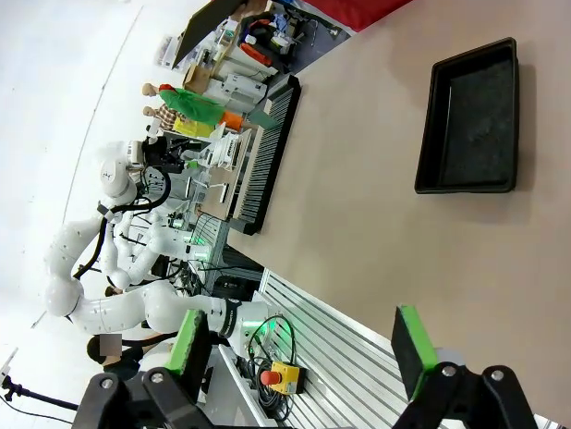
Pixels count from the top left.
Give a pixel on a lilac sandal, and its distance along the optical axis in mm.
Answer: not in this picture
